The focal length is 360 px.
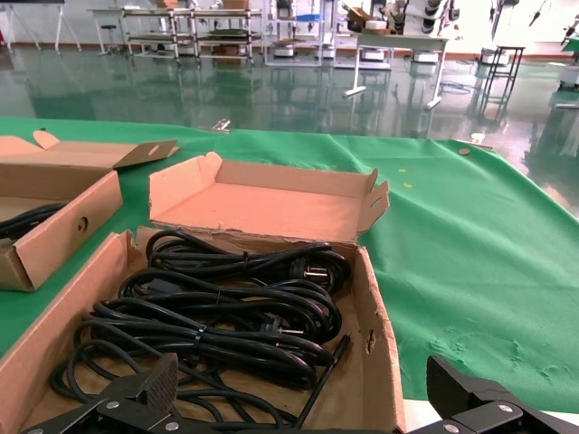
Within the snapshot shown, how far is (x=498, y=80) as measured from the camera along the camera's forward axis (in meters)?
3.96

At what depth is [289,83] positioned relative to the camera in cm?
393.0

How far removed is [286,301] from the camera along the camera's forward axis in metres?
0.29

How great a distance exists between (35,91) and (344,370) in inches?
180.24

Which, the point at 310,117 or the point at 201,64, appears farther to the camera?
the point at 201,64

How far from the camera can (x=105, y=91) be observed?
370.6cm

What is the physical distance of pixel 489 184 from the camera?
1.783ft

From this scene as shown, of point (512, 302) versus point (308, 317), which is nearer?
point (308, 317)

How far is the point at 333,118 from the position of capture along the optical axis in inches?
120.09

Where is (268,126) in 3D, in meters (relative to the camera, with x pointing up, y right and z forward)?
(0.768, -0.191, 2.938)

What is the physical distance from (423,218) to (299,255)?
22.2 centimetres

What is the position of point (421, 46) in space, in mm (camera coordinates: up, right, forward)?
(1345, 1013, 2744)

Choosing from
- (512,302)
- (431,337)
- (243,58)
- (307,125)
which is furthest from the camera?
(243,58)

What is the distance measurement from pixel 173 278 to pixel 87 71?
511.3cm

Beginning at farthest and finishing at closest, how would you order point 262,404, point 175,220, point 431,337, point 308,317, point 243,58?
point 243,58
point 175,220
point 431,337
point 308,317
point 262,404

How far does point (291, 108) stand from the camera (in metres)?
3.27

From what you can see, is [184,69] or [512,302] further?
[184,69]

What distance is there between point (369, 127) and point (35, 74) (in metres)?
4.06

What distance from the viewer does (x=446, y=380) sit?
0.12 meters

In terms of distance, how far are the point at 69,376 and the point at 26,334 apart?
0.143 feet

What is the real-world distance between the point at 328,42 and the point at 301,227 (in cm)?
487.1

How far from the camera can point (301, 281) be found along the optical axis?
0.31 m

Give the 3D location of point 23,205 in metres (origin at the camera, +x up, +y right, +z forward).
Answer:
(0.018, -0.365, 0.478)
